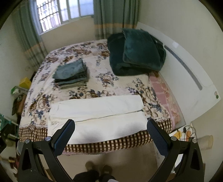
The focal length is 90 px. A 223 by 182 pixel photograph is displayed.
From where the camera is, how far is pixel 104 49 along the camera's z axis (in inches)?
46.42

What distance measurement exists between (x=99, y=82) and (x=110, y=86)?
4.95 inches

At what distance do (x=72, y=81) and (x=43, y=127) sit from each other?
0.521 meters

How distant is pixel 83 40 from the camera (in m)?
1.552

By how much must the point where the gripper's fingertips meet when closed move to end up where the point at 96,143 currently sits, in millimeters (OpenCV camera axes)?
(-107, 309, 392)

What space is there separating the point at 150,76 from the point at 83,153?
995mm

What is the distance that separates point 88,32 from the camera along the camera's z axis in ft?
4.660

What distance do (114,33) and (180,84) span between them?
157.3 cm

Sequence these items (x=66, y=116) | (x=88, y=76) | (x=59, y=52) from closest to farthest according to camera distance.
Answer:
(x=66, y=116), (x=88, y=76), (x=59, y=52)

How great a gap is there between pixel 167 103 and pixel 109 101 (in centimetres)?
56.8

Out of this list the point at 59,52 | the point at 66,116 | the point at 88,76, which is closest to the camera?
the point at 66,116

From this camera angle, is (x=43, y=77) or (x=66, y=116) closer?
(x=66, y=116)

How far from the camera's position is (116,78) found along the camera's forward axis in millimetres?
861

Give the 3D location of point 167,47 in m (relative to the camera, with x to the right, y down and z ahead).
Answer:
(0.704, -0.587, 0.767)

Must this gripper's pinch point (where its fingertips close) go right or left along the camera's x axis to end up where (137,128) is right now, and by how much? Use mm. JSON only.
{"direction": "right", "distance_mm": 194}

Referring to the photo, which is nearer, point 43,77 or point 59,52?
point 43,77

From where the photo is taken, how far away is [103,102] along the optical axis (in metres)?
0.703

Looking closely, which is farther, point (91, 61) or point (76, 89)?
point (91, 61)

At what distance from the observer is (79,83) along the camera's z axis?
76.2 centimetres

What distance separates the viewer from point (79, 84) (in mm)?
801

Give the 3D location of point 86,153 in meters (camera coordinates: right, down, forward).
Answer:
(-0.180, 0.419, 0.490)

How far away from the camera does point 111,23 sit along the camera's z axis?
1251mm

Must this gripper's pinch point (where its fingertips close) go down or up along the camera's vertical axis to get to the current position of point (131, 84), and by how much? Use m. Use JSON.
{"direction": "up", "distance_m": 0.135}

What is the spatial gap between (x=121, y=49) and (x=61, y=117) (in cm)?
85.5

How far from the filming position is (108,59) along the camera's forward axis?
40.97 inches

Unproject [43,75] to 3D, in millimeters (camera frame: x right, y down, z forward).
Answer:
(-964, -267, 915)

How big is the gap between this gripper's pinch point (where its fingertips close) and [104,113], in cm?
53.1
